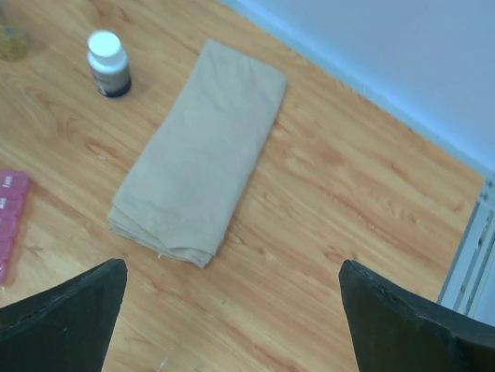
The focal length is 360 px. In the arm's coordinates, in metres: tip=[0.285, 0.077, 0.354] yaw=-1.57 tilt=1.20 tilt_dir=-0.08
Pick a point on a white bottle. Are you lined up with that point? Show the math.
White bottle: at (107, 58)
Where the gripper would land, going straight down: (188, 319)
Gap right in the picture ≈ -0.123 m
Gap up in the picture ≈ 0.313 m
Picture right, in the arm's axes = (cos(yaw), sin(yaw)) = (cos(-1.57), sin(-1.57)) = (0.001, -1.000)
Picture up, in the arm's axes = (-sin(yaw), cos(yaw)) = (1.000, 0.001)
Move = gap right × picture right + gap up × picture up = -0.123 × (0.001, -1.000) + 0.313 × (1.000, 0.001) = (0.313, 0.123) m
New position = tip + move = (0.285, 0.077) + (0.313, 0.123) = (0.598, 0.200) m
Distance to move = √(0.313² + 0.123²) = 0.336 m
Lined up (within 0.02 m)? 0.336 ≥ 0.02, so no
